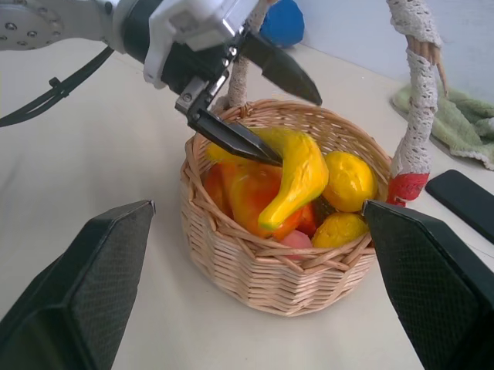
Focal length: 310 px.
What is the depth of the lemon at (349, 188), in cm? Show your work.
Actual size ~ 5.3 cm
Endpoints: (348, 211), (352, 154)
Size in the image = sqrt((352 - 348)**2 + (211 - 154)**2) = 57 px
Depth = focal length * actual size / size in the image = 310 * 5.3 / 57 = 28.8 cm
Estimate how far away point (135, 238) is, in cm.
8.5
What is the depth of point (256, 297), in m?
0.25
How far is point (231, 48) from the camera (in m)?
0.20
